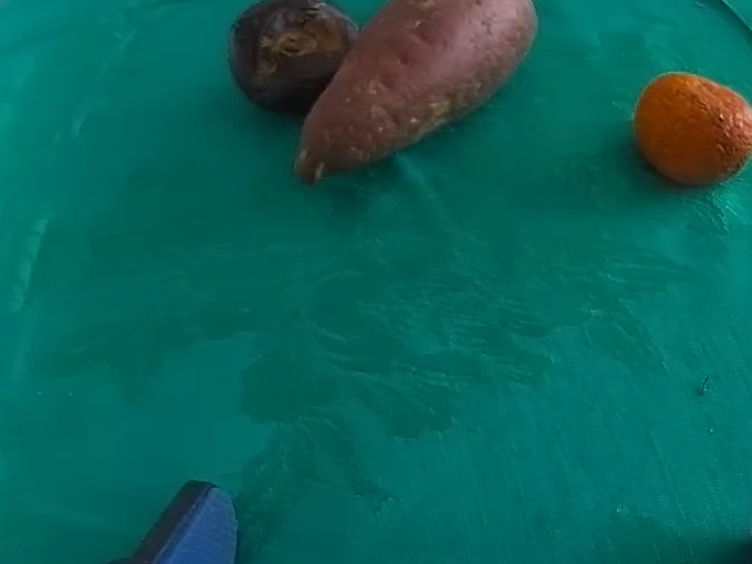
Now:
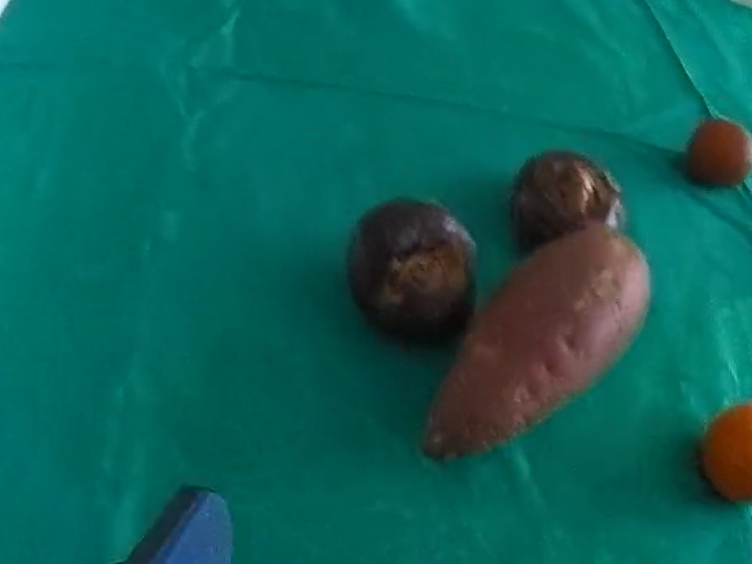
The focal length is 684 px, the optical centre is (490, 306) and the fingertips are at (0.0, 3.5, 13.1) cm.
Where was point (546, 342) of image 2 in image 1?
[396, 38]
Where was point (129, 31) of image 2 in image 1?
[78, 5]
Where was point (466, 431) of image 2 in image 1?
[327, 137]
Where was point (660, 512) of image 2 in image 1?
[600, 207]
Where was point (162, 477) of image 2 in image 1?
[73, 274]
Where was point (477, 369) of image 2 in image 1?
[334, 84]
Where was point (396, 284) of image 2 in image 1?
[269, 58]
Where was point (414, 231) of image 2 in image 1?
[280, 14]
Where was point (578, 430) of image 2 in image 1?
[491, 150]
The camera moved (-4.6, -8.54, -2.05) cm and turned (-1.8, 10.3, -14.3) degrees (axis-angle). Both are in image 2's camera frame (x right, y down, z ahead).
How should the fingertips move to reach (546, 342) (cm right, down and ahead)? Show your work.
In image 1: (396, 38)
Lens distortion: large, but it mostly cancels out here
With the camera's turn undone = (396, 38) rotated by (1.8, -10.3, 14.3) degrees = (342, -28)
Shift in y = -28 - 342 = -370 px
Pixels from centre = -28 - 306 = -334 px
Depth = (focal length * move down - pixels from centre * move ahead) / shift = (684 * (-8.54) - (-334) * (-2.05)) / (-370) = (-5841.36 - 684.7) / (-370) = -6526.06 / (-370) = 17.6 cm
Right of the camera = (x - centre x) * depth / focal length = (546 - 490) * 17.6 / 684 = 1.4 cm
Down from the camera = (y - centre y) * depth / focal length = (342 - 306) * 17.6 / 684 = 0.9 cm
Offset = (right, down, depth) - fingertips = (1.4, 0.9, 17.6) - (0.0, 3.5, 13.1) = (1.4, -2.6, 4.5) cm
Is that point where the fingertips would close? no
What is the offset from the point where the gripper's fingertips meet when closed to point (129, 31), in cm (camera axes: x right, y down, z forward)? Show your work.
In image 1: (78, 5)
Lens distortion: too large to triangulate
Depth by eye ~ 23.9 cm
Right of the camera ~ -15.0 cm
Down from the camera ~ -11.4 cm
Offset = (right, down, depth) - fingertips = (-15.0, -11.4, 23.9) - (0.0, 3.5, 13.1) = (-15.0, -14.9, 10.8) cm
Is that point where the fingertips would close? no
